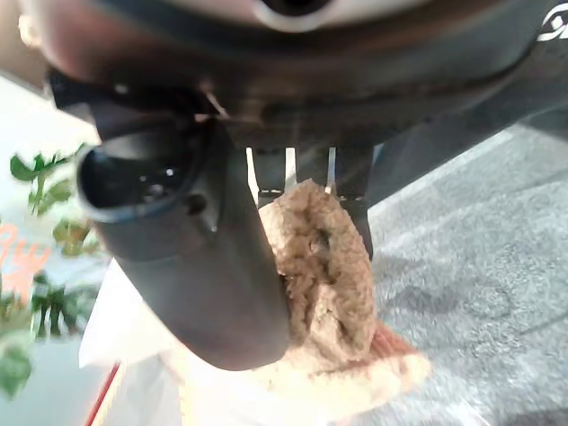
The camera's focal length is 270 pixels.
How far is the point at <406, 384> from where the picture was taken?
Approximately 95 mm.
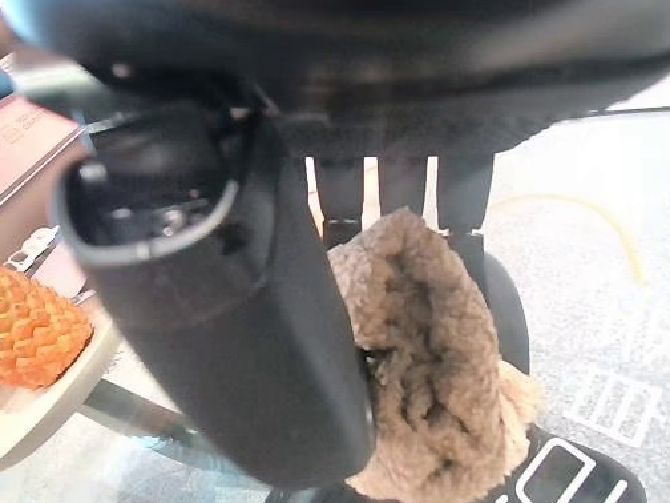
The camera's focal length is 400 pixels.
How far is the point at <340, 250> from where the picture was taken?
Approximately 95 mm.
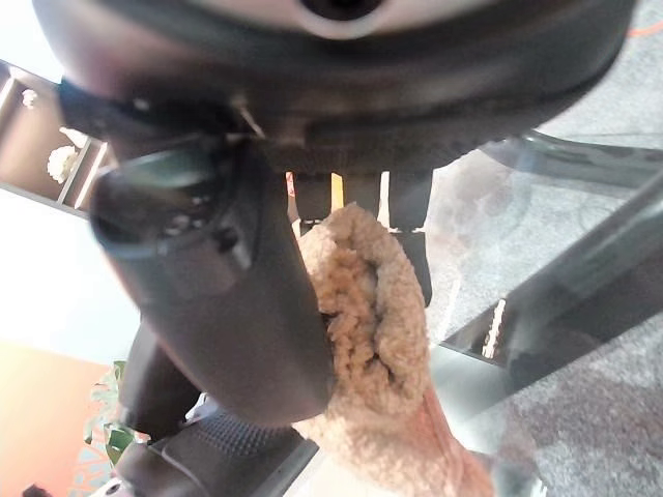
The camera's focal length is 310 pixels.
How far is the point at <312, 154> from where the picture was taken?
Approximately 65 mm.
